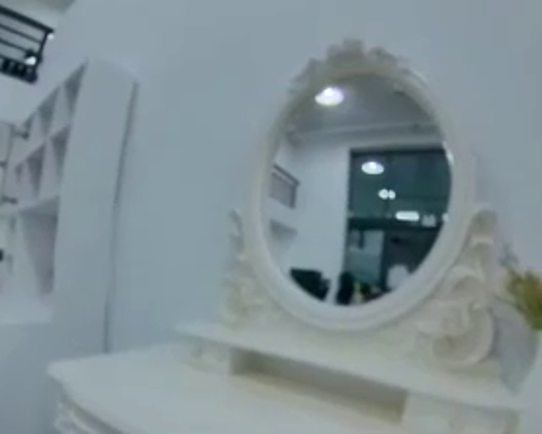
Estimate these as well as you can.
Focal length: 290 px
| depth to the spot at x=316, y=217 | 74 cm |
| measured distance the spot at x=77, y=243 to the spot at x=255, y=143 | 81 cm |
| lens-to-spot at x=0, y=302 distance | 107 cm |
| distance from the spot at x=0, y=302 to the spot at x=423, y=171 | 177 cm |
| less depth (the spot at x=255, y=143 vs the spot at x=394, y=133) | The spot at x=394, y=133 |
